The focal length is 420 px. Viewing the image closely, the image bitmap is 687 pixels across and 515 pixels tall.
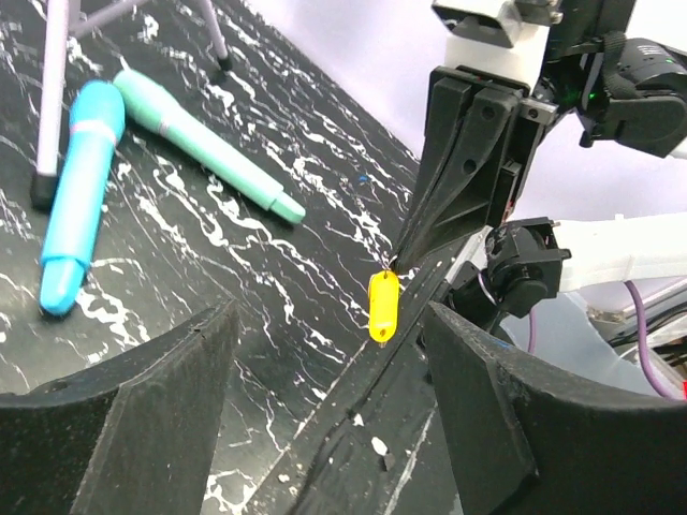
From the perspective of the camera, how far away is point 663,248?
404 mm

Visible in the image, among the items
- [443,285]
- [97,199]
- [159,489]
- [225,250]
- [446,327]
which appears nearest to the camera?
[159,489]

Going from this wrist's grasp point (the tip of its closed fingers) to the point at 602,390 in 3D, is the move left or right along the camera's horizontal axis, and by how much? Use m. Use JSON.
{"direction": "right", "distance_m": 0.050}

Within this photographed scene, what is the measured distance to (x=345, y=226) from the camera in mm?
524

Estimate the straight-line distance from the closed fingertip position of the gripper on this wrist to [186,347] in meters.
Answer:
0.06

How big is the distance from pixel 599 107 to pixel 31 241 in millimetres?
433

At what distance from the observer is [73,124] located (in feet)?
1.20

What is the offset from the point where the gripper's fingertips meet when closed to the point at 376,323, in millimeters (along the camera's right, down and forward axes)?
(29, 23, 131)

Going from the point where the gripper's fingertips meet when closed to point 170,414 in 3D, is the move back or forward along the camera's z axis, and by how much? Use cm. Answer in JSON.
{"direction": "back", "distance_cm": 6.0}

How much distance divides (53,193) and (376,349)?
323 millimetres

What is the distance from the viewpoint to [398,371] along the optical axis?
436 mm

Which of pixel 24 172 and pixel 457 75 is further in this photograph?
pixel 24 172

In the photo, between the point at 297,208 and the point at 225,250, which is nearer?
the point at 225,250

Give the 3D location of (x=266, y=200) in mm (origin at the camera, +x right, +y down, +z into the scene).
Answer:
(-74, -65, 451)

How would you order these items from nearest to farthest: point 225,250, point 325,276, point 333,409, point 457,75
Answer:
point 457,75 < point 333,409 < point 225,250 < point 325,276

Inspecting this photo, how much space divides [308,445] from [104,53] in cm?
48.9

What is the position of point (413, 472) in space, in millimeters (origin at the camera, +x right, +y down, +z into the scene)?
(70, 188, 372)

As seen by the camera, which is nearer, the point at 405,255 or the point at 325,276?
the point at 405,255

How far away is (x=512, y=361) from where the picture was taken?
0.299 feet

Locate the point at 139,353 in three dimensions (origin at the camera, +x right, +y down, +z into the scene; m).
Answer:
(-0.044, 0.021, 0.094)

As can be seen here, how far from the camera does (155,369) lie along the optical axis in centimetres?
8.4

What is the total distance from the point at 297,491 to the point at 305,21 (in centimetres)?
74.7

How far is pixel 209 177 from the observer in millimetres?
455

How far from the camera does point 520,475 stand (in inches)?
2.92

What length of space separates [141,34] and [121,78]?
0.17m

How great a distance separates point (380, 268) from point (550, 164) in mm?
368

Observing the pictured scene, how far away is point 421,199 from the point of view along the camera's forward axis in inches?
10.79
